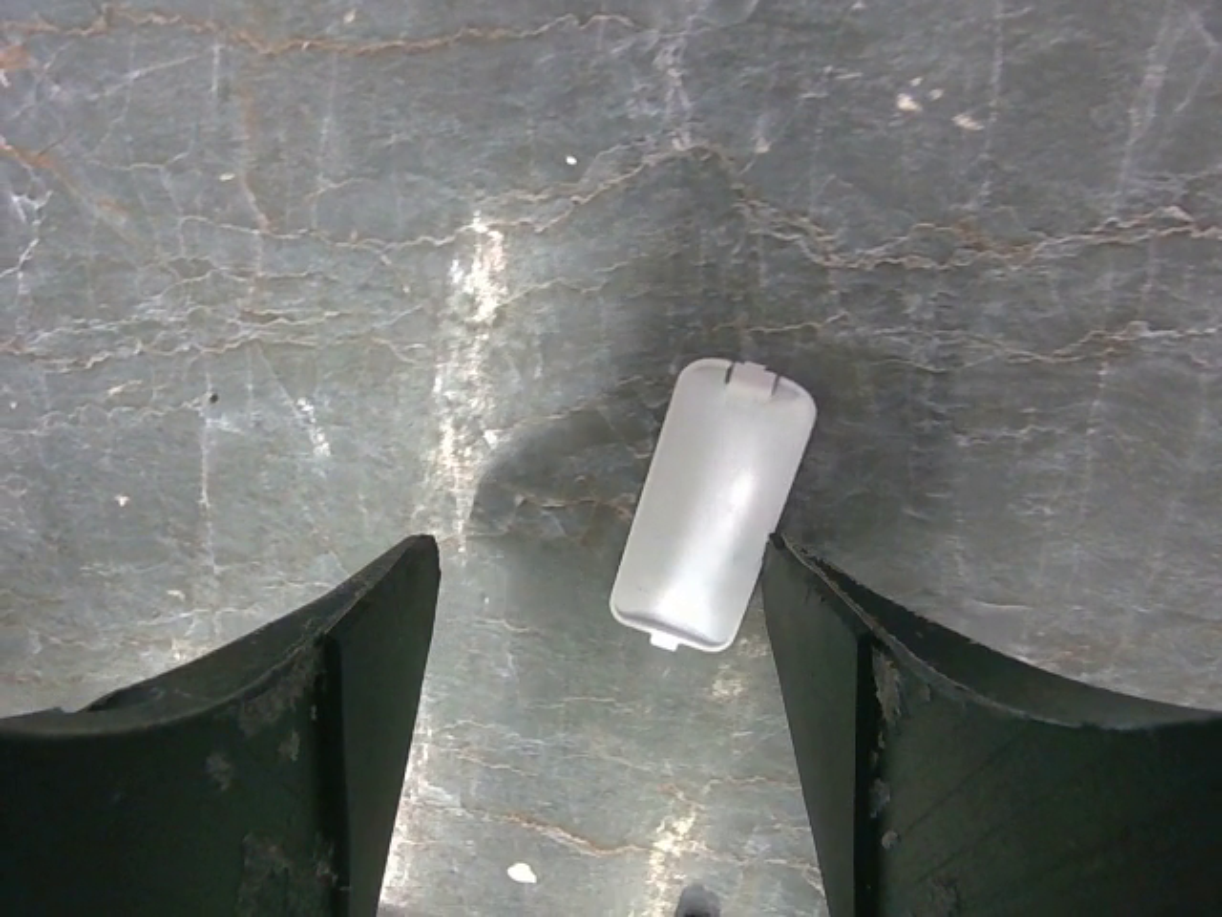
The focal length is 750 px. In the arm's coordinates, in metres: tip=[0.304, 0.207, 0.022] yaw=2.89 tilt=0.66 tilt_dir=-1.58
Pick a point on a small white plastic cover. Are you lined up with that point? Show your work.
Small white plastic cover: at (739, 421)
Where the gripper would land if it went straight down: (605, 532)
Gap right in the picture: about 0.027 m
Gap up in the picture: about 0.025 m
Picture right, in the arm's axes = (cos(yaw), sin(yaw)) = (cos(2.89), sin(2.89)) = (-0.969, 0.249)
Picture up, in the arm's axes = (-sin(yaw), cos(yaw)) = (-0.249, -0.969)
Move = gap right * picture right + gap up * picture up = 0.027 * (-0.969, 0.249) + 0.025 * (-0.249, -0.969) = (-0.032, -0.018) m
New position = tip + move = (0.304, 0.207) + (-0.032, -0.018) = (0.272, 0.189) m
Distance to move = sqrt((-0.032)^2 + (-0.018)^2) = 0.037 m
Lined up (within 0.02 m)? 0.037 >= 0.02, so no
